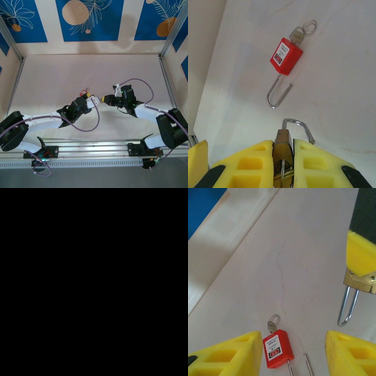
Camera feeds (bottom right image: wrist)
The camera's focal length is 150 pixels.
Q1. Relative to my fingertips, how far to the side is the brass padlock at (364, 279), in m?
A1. 0.059 m right, approximately.

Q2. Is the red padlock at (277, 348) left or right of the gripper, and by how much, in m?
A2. Roughly 0.022 m left for the red padlock at (277, 348).

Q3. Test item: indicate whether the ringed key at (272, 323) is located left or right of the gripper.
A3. From what I can see, left.

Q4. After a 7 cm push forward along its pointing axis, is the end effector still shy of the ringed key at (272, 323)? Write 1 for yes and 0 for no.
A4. 1

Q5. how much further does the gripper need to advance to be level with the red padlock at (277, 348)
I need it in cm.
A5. 9.4 cm forward.

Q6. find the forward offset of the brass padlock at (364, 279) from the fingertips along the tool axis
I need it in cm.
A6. The brass padlock at (364, 279) is 4.7 cm ahead.

